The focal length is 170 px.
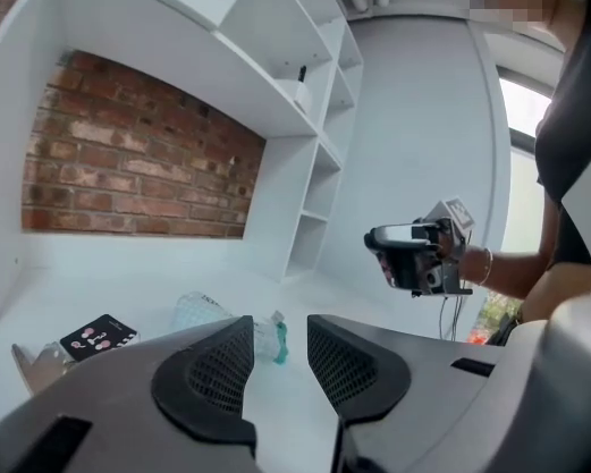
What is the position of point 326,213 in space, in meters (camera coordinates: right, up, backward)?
(0.140, 0.103, -0.776)

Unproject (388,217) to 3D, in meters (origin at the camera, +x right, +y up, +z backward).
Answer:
(0.446, 0.090, -0.778)

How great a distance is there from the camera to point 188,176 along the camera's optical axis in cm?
49.2

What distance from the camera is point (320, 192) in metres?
0.790

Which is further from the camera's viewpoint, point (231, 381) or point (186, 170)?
point (186, 170)

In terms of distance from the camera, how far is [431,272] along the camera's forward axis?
0.225 m

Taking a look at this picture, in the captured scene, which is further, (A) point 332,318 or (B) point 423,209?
(B) point 423,209

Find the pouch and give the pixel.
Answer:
(207,312)

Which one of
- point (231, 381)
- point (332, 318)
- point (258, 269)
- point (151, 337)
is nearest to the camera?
point (231, 381)

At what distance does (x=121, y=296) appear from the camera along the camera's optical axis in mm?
232

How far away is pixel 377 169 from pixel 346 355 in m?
0.912

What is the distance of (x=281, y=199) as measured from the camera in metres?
0.575

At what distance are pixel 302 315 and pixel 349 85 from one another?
1053 millimetres

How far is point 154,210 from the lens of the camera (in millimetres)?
429

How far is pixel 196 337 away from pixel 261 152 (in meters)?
0.803

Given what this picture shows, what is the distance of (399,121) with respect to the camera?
730 mm

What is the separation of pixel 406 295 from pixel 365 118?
0.927 m

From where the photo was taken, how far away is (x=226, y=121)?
53.3 centimetres
